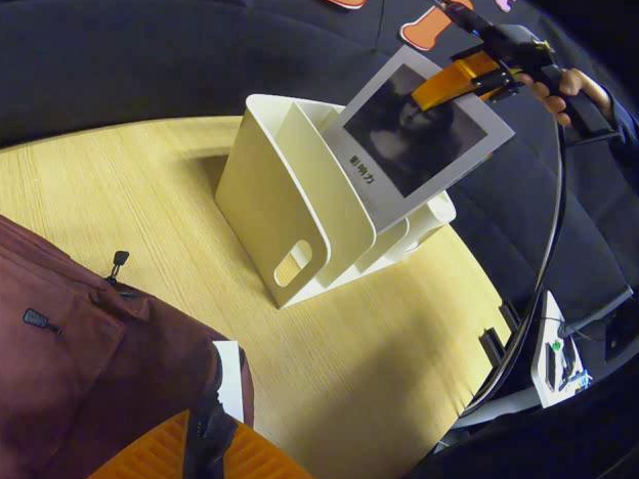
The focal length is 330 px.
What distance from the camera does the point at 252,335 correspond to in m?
0.376

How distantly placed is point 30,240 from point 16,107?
28.4 centimetres

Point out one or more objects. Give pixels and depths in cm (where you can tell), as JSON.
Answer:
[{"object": "thin blue book", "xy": [230, 377]}, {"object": "bookshelf", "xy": [280, 192], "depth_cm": 36.8}, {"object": "cable", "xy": [551, 223]}, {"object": "wooden table", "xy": [361, 366], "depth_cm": 44.5}]

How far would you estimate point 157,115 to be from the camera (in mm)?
515

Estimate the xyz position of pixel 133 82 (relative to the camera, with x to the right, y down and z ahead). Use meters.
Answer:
(-0.245, -0.288, 0.391)

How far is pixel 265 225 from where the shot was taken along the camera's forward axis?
405 millimetres

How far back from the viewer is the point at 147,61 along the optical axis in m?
0.365

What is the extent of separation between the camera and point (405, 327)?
1.810ft

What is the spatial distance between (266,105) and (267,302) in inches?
11.73

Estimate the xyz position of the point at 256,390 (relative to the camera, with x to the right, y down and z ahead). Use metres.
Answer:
(-0.062, 0.195, 0.334)

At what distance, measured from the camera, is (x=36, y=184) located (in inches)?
13.13

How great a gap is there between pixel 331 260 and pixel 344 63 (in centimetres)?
45.4

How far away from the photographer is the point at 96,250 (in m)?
0.327

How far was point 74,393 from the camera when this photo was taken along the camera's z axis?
17.6 centimetres

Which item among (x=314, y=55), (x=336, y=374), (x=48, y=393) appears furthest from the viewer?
(x=314, y=55)

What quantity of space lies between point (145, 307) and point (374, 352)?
1.175ft

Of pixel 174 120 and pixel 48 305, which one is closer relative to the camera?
pixel 48 305
